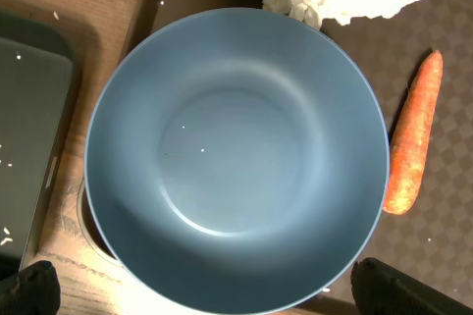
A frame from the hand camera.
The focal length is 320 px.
If the carrot located at (411, 135) were shoved to the left across the picture, would it head toward the edge or the middle? Answer in JSON.

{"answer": "the middle"}

If the tissue located at (311, 5) were pushed sideways until it fit snugly against the carrot located at (411, 135), which way would it travel in the photo, left or right? Answer in JSON.

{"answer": "right"}

